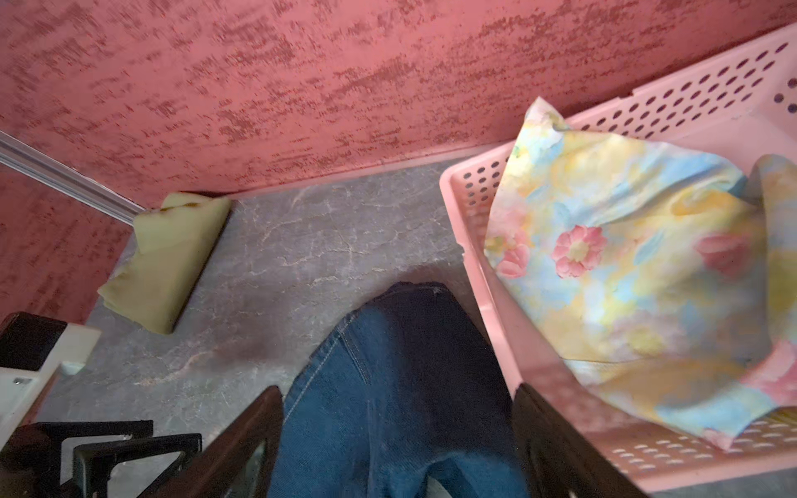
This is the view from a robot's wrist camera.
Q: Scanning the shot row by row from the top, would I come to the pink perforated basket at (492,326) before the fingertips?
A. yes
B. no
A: A.
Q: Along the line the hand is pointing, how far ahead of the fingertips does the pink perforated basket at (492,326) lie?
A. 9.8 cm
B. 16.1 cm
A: A.
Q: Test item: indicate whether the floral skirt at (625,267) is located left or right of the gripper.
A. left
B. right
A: B.
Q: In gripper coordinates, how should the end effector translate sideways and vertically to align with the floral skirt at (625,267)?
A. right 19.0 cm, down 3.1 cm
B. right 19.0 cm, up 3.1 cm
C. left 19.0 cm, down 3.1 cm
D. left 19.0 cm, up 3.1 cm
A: A.
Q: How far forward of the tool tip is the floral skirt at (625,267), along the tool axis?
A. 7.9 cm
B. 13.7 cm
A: B.
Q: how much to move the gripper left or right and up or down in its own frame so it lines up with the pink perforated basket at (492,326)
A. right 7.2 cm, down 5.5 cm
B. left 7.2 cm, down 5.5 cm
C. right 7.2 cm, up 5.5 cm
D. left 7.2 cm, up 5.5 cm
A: A.
